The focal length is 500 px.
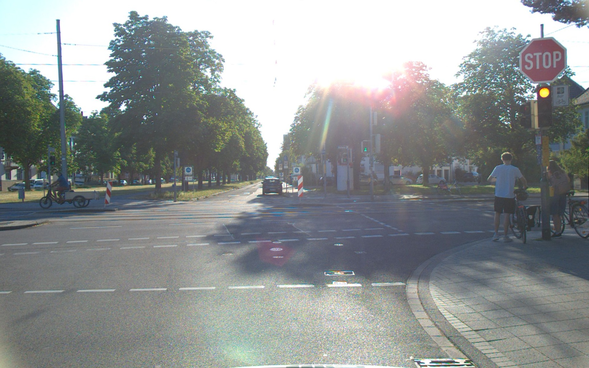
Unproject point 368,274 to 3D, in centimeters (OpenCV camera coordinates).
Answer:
(110, 142, 788)

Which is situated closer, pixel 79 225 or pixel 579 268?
pixel 579 268

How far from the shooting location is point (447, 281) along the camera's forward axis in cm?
731

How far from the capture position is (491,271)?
24.8 feet

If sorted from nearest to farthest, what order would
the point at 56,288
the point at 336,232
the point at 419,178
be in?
the point at 56,288 → the point at 336,232 → the point at 419,178

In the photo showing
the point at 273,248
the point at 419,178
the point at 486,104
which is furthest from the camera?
the point at 419,178

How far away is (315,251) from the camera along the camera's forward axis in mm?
9961

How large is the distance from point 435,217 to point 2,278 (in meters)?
12.3

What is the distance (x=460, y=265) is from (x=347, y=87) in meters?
29.7

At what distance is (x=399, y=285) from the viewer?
7063 millimetres

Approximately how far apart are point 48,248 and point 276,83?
1444cm

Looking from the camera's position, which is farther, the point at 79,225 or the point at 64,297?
the point at 79,225

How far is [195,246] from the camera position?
1092 cm

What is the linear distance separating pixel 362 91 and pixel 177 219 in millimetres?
21218

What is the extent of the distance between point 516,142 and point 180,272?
35.3 m

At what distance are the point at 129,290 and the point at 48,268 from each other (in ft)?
8.48

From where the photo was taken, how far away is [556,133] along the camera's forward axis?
32.7 meters

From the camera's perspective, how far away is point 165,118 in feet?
115

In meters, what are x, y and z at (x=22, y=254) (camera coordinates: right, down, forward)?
(-5.85, 1.49, 10.46)

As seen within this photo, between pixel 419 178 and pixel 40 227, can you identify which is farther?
pixel 419 178

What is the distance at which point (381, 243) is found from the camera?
11.2 m

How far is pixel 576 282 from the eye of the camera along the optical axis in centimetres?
641

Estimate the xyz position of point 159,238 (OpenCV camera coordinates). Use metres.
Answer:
(-3.49, 1.36, 12.37)
